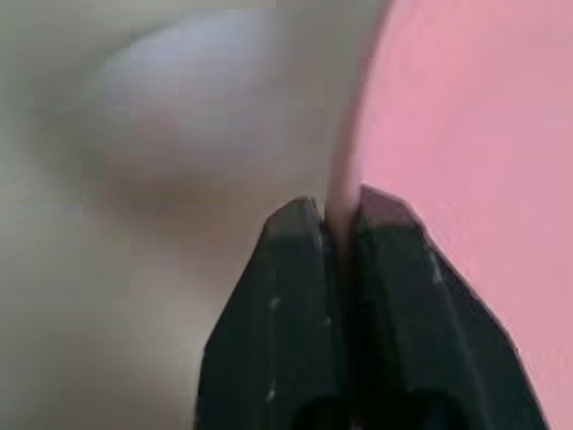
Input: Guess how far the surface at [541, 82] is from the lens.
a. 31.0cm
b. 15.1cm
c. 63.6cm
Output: b. 15.1cm
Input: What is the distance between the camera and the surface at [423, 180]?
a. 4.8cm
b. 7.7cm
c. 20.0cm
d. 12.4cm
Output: d. 12.4cm
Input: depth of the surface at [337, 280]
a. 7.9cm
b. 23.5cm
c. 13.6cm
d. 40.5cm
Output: a. 7.9cm
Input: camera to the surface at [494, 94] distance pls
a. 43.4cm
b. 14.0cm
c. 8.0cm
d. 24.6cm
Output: b. 14.0cm
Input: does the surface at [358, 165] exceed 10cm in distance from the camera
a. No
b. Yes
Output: a. No
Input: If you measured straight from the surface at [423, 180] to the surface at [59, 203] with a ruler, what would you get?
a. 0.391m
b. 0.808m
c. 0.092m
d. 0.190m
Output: c. 0.092m
